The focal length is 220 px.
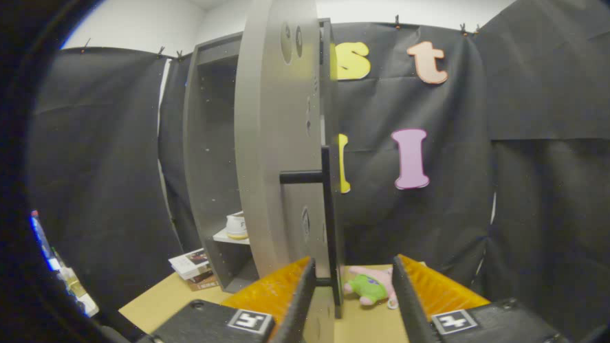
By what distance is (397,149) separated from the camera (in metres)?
0.762

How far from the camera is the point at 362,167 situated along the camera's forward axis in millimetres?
791

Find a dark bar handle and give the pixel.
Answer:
(302, 176)

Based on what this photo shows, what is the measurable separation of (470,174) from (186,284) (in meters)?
1.350

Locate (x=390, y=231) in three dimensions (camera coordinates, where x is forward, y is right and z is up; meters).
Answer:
(0.789, 0.327, -0.275)

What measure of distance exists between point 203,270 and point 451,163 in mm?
1129

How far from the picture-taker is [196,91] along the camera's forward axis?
0.536m

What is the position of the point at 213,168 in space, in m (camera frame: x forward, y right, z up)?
(0.668, -0.296, 0.010)

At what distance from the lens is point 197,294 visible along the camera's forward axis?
697 millimetres

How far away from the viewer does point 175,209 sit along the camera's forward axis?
1.181 meters

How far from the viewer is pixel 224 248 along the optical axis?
669 mm

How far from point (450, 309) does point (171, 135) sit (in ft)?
4.687

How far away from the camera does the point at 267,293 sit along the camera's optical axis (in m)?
0.096

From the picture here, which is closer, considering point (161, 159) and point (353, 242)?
point (353, 242)

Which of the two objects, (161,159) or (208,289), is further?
(161,159)

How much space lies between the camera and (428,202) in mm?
751

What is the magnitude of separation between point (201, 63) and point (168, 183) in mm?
955

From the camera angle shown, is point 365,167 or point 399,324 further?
point 365,167
